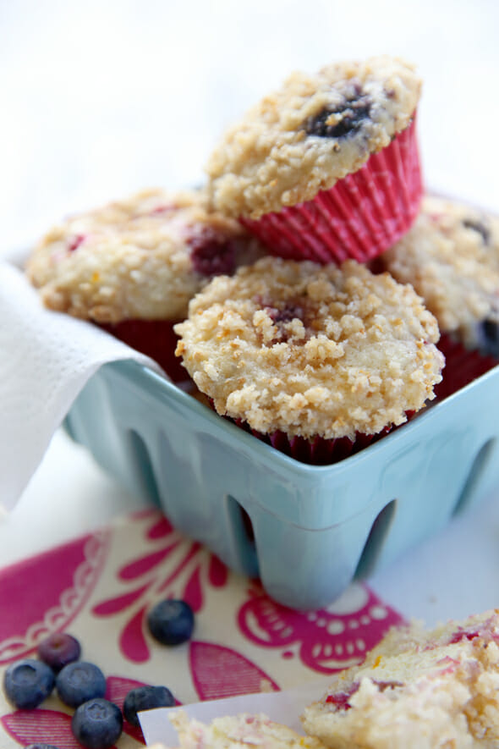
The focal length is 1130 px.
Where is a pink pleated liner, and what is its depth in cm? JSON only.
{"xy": [317, 444], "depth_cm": 31.0}
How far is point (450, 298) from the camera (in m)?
0.36
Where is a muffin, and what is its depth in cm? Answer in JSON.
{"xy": [312, 353], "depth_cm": 31.1}
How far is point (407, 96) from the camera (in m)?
0.33
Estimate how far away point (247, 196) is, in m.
0.34
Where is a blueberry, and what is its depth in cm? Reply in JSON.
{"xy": [343, 116], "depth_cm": 32.7}
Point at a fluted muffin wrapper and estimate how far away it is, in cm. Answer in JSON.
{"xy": [351, 210], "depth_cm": 33.8}
